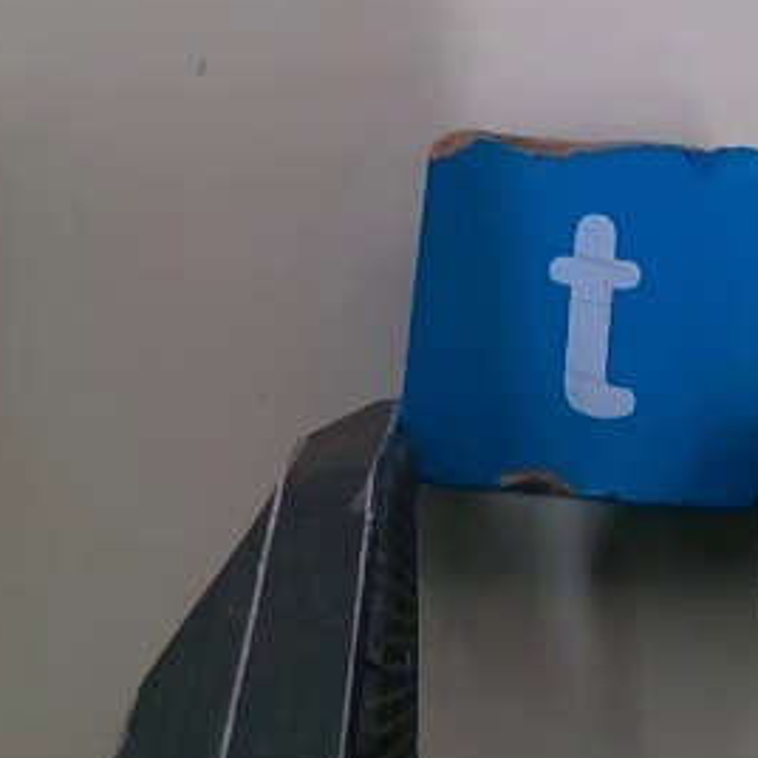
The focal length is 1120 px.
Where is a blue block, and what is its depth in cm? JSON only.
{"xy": [592, 354], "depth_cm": 9.4}
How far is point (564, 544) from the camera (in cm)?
10.5
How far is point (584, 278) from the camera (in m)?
0.095
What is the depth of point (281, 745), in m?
0.061
